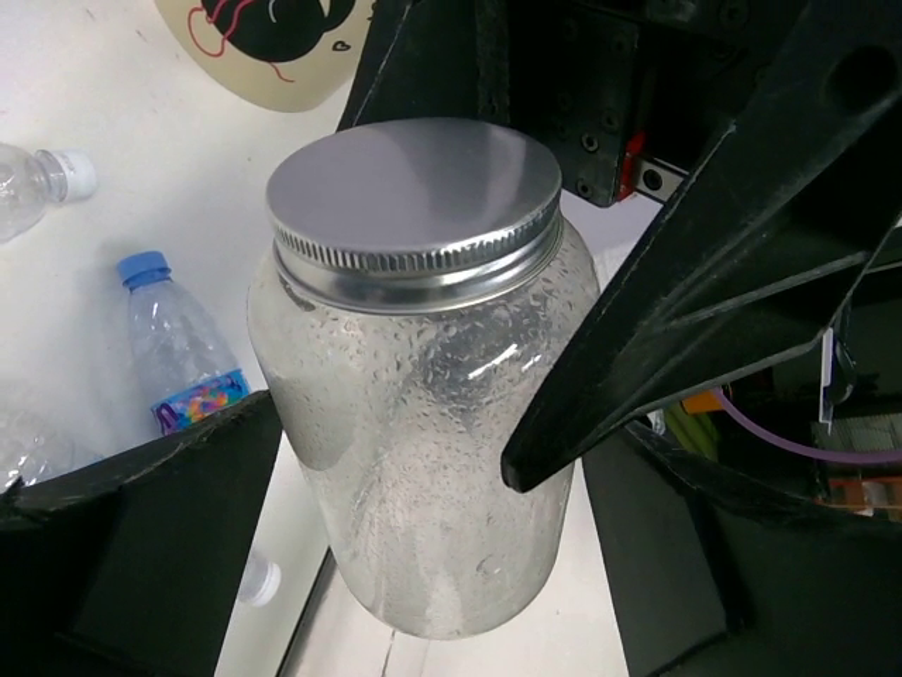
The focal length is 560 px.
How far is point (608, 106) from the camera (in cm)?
13.7
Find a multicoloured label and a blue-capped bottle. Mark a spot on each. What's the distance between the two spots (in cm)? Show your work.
Multicoloured label: pixel (176, 412), depth ≈ 36.2 cm
Blue-capped bottle: pixel (186, 366), depth ≈ 37.5 cm
Difference in the image plane ≈ 3.0 cm
Depth difference = 37.5 - 36.2 = 1.3 cm
Distance = √(difference in the image plane² + depth difference²) = √(3.0² + 1.3²) = 3.3 cm
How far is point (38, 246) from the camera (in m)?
0.361
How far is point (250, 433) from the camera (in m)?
0.130
